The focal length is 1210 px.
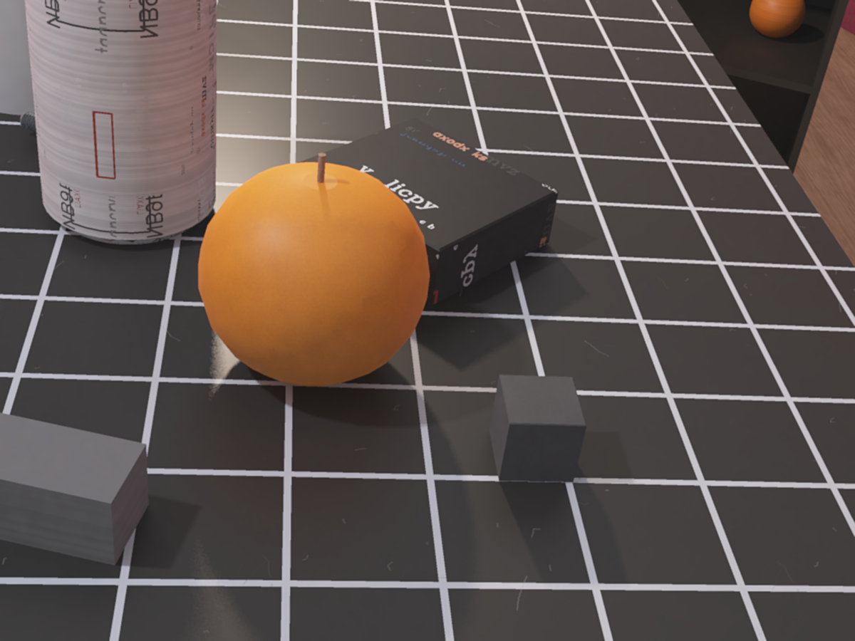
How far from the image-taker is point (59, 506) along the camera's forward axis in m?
0.353

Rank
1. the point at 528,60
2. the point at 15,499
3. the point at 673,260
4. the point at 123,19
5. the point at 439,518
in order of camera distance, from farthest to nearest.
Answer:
the point at 528,60 → the point at 673,260 → the point at 123,19 → the point at 439,518 → the point at 15,499

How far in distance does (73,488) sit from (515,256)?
236mm

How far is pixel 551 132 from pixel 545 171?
0.045 meters

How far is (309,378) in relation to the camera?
1.367ft

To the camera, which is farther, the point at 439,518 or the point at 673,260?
the point at 673,260

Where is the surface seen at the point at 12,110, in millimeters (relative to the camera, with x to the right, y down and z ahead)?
(-201, -102, 585)

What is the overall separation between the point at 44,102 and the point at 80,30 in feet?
0.137

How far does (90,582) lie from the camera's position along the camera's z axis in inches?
14.03

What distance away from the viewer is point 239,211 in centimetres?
40.7

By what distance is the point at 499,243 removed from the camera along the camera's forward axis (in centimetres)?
50.8

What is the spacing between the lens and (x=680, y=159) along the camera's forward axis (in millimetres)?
624

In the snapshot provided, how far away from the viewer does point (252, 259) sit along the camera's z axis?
397 millimetres

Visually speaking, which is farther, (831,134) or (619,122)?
(831,134)

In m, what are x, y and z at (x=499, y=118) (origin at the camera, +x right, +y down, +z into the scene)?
(0.038, -0.107, 0.640)

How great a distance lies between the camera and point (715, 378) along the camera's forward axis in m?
0.472

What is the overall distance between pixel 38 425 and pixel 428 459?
0.129m
